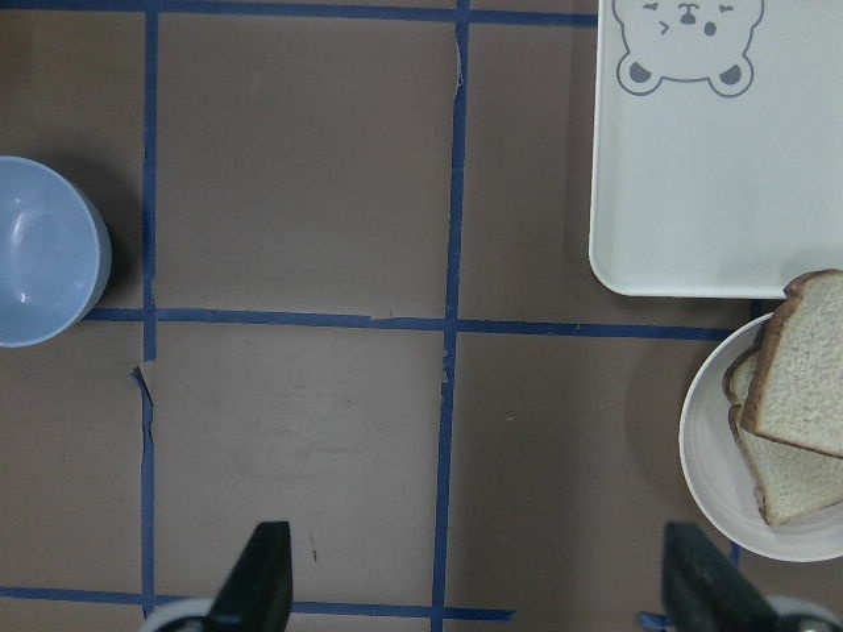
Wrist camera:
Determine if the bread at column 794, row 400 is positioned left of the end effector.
Nope

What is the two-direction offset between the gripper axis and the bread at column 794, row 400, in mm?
right 253; down 34

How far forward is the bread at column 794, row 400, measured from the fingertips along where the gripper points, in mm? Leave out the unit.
281

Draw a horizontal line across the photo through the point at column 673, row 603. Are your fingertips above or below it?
Above

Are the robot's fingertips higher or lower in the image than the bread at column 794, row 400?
Lower

